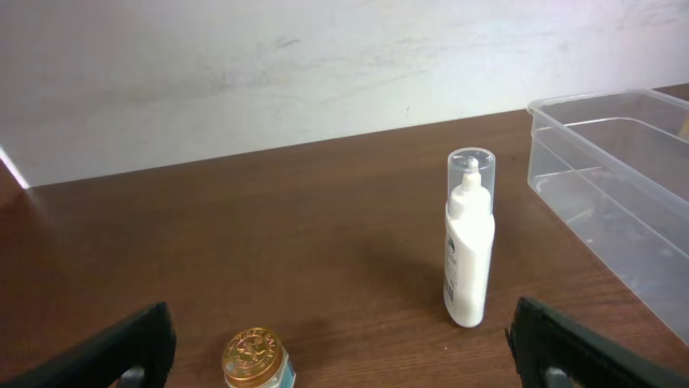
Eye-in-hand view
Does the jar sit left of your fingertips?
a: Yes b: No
a
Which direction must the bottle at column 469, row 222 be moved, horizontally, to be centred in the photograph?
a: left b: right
a
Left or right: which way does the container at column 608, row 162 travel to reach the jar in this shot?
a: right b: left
b
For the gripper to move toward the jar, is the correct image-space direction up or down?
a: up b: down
b
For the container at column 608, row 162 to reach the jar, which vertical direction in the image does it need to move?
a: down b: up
a
